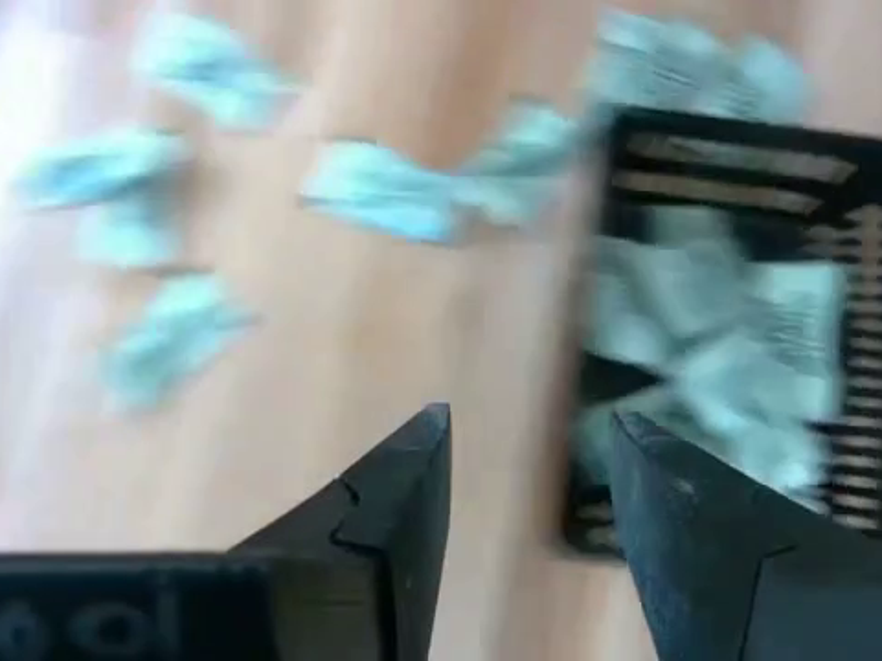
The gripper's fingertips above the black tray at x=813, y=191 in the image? No
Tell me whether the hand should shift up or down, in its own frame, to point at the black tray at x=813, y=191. up
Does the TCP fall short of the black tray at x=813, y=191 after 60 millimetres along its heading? Yes
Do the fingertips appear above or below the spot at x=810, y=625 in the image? Above
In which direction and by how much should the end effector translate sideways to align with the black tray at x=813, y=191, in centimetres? 12.1 right
